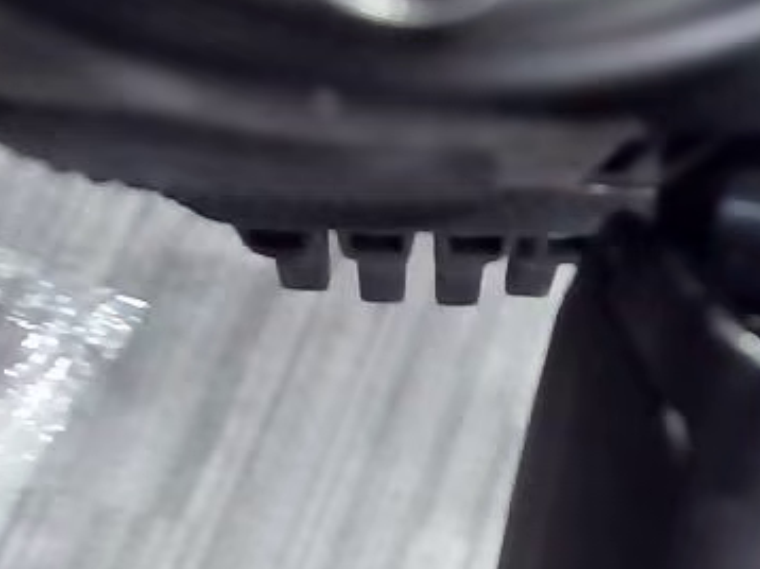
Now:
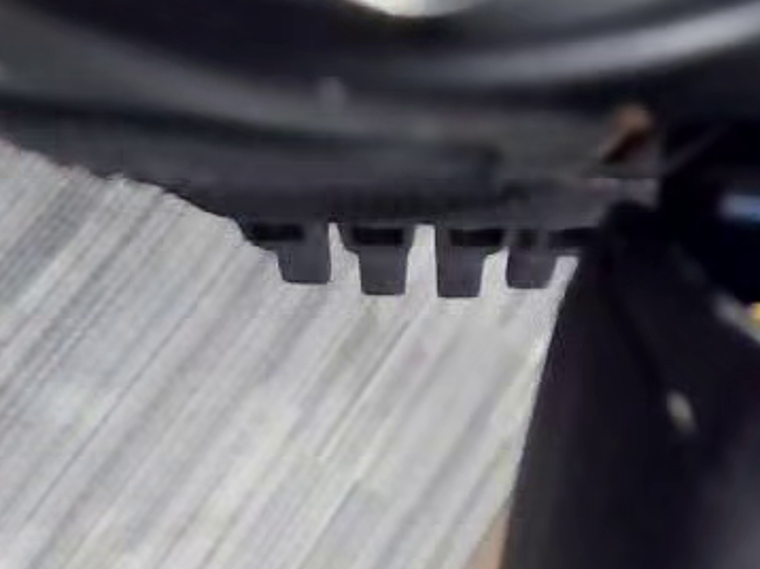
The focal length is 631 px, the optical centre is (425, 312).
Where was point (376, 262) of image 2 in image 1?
on the gripper
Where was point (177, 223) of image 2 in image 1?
[301, 390]
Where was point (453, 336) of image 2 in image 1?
hidden
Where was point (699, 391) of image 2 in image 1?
on the gripper
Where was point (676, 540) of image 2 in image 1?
on the gripper
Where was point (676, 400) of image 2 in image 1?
on the gripper
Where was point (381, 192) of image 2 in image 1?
on the gripper
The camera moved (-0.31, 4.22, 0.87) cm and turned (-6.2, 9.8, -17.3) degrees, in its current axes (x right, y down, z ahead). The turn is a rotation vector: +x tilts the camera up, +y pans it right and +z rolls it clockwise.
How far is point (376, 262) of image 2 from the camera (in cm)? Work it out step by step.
In image 1: it moves with the camera, so can't triangulate
Depth ≈ 12.0 cm
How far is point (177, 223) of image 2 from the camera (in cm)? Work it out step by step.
In image 1: (301, 390)
Lens distortion: small
Corrected for the turn = (301, 390) rotated by (6.2, -9.8, 17.3) degrees = (178, 265)
Parallax in y = 265 - 223 = 42 px
Pixels from centre = 265 - 312 = -47 px
Depth = (focal length · move down - pixels from centre · move ahead) / parallax = (631 · 4.22 - (-47) · 0.87) / 42 = (2662.82 - (-40.89)) / 42 = 2703.71 / 42 = 64.4 cm
